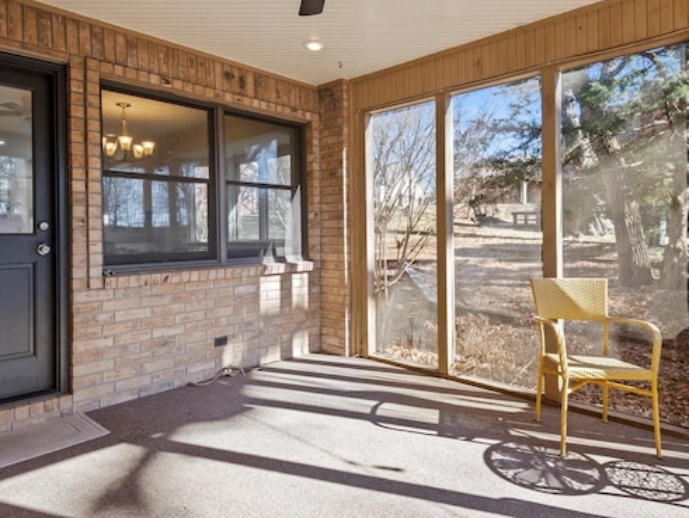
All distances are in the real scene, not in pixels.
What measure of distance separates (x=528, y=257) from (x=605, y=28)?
157 centimetres

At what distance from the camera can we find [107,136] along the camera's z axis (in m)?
3.28

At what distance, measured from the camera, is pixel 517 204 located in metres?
3.41

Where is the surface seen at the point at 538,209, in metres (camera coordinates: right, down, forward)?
(1.38, -0.36, 3.30)

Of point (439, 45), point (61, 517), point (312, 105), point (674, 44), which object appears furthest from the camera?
point (312, 105)

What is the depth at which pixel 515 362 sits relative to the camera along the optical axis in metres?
3.52

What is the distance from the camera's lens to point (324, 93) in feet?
14.8

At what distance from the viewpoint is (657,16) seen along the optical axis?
2.69m

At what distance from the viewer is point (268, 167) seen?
434 centimetres

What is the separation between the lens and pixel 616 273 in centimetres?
302

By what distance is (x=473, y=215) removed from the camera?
3659 mm

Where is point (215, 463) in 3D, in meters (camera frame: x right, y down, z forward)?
(-0.66, 1.04, 2.43)

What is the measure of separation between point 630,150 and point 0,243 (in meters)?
3.95

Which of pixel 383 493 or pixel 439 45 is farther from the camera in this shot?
pixel 439 45

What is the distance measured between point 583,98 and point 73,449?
3768mm

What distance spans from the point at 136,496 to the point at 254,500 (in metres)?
0.53

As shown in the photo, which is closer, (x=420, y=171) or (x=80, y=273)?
(x=80, y=273)

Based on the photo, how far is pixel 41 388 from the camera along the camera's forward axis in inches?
120

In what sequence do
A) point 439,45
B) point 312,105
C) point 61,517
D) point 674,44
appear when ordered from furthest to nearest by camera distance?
point 312,105
point 439,45
point 674,44
point 61,517

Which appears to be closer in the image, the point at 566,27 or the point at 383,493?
the point at 383,493

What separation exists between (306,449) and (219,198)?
7.13ft

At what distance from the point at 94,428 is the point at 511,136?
341 cm

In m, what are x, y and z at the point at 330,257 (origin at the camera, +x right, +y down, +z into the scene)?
(-0.14, -0.02, 4.54)
